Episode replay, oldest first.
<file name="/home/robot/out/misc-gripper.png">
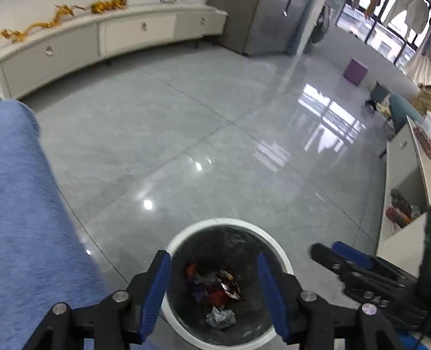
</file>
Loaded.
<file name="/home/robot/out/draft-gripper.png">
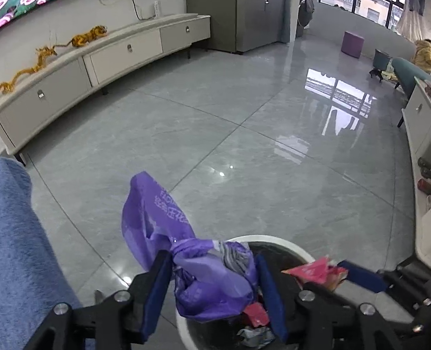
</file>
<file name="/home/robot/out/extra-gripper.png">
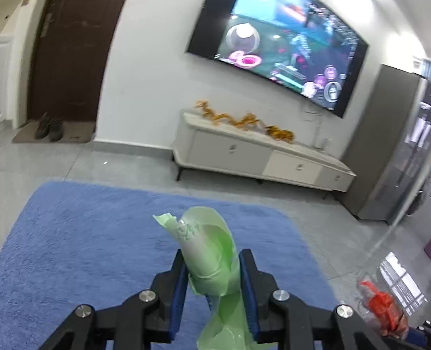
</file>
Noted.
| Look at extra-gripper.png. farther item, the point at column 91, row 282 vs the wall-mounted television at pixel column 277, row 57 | The wall-mounted television at pixel column 277, row 57. |
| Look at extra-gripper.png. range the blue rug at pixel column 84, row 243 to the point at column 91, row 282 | 7 cm. |
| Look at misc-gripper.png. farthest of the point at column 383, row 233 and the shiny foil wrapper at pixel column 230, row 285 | The point at column 383, row 233. |
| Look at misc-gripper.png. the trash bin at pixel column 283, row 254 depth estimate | 38 cm. |
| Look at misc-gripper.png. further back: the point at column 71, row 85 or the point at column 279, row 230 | The point at column 71, row 85. |
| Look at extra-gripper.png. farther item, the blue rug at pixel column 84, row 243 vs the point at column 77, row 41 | The point at column 77, row 41. |
